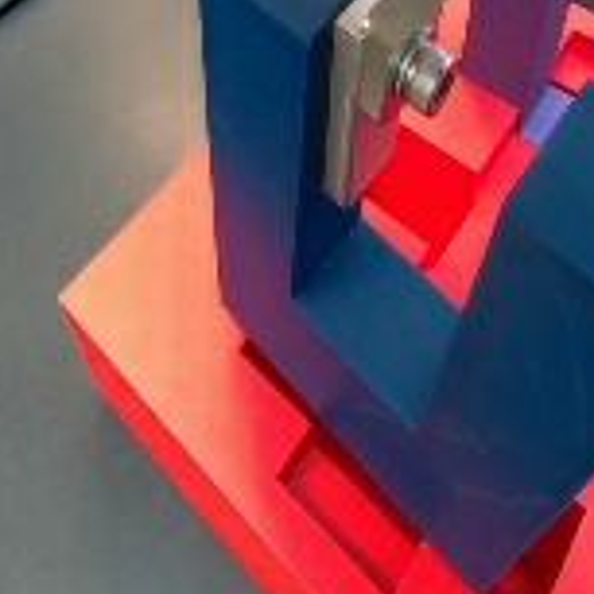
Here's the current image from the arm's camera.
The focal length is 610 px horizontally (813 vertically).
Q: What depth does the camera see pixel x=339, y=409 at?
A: It's about 18.1 centimetres away.
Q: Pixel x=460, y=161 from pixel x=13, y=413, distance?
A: About 20.2 centimetres, straight-line.
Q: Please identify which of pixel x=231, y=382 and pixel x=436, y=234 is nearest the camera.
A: Pixel x=231, y=382 is nearer.
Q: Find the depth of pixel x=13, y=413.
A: Roughly 25.7 centimetres from the viewpoint.
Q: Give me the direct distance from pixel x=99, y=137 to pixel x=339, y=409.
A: Looks like 21.3 centimetres.
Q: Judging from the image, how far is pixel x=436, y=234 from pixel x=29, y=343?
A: Estimated: 18.8 centimetres.
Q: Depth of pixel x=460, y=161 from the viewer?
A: Pixel x=460, y=161 sits about 23.9 centimetres away.
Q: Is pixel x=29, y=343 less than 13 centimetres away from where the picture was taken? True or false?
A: False.
